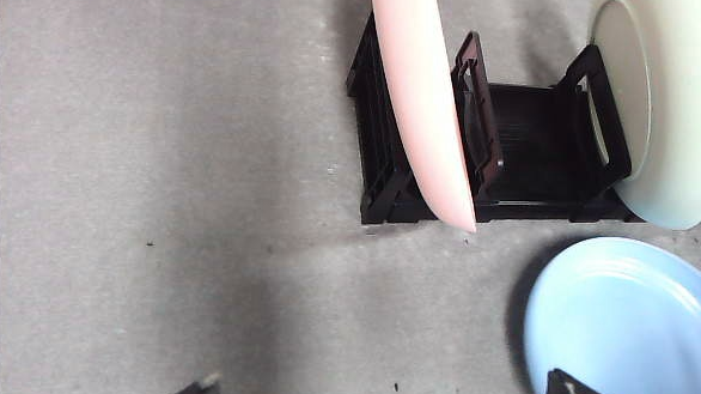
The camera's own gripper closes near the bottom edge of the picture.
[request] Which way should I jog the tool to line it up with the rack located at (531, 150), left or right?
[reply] right
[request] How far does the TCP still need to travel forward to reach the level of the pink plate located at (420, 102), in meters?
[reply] roughly 0.155 m
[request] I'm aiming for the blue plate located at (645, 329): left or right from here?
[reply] right
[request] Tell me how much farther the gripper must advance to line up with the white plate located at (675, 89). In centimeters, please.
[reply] roughly 20.1 cm
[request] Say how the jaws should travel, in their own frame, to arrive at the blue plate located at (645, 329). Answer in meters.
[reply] right by 0.199 m, then down by 0.127 m, then forward by 0.268 m
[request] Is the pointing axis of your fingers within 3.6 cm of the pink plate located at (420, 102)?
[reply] no
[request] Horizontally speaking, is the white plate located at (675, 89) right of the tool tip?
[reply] yes
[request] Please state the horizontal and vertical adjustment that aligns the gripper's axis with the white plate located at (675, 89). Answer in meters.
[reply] right by 0.155 m, then up by 0.053 m
